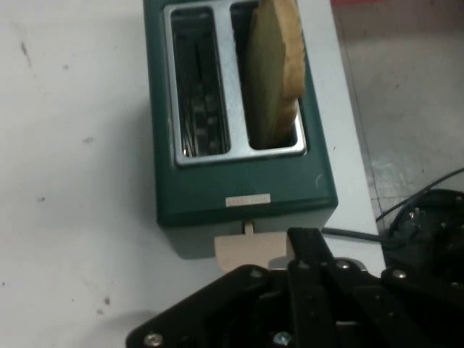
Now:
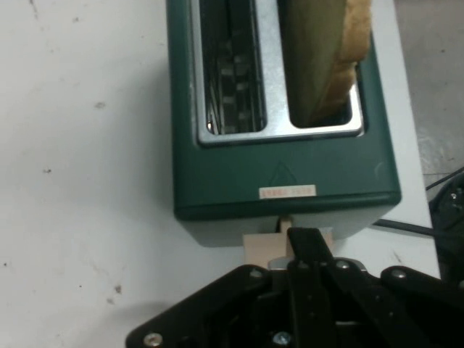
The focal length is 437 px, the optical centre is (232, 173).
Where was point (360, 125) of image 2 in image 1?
[304, 146]
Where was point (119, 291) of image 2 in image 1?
[108, 303]
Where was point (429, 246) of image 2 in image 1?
[377, 250]
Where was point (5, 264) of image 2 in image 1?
[3, 284]
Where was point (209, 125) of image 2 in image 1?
[184, 151]
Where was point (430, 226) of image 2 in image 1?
[376, 233]
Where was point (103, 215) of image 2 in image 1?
[92, 236]
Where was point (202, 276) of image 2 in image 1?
[183, 286]
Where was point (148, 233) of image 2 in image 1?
[133, 250]
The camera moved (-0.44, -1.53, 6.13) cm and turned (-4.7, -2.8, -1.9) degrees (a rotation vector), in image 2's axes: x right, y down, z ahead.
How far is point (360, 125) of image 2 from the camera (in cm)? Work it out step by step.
In image 1: (304, 146)
Lens distortion: small
Corrected for the turn = (304, 146) rotated by (4.7, 2.8, 1.9) degrees = (328, 112)
Shift in x = 328 - 360 = -32 px
Pixels from centre = 328 - 232 = 96 px
Depth = (focal length * move right - pixels from centre * move ahead) / shift = (437 * (-0.44) - 96 * 6.13) / (-32) = (-192.28 - 588.48) / (-32) = -780.76 / (-32) = 24.4 cm
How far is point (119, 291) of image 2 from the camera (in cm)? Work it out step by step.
In image 1: (108, 303)
Lens distortion: small
Corrected for the turn = (108, 303) rotated by (4.7, 2.8, 1.9) degrees = (130, 260)
Shift in y = 260 - 291 = -31 px
Pixels from centre = 260 - 173 = 87 px
Depth = (focal length * move down - pixels from centre * move ahead) / shift = (437 * (-1.53) - 87 * 6.13) / (-31) = (-668.61 - 533.31) / (-31) = -1201.92 / (-31) = 38.8 cm
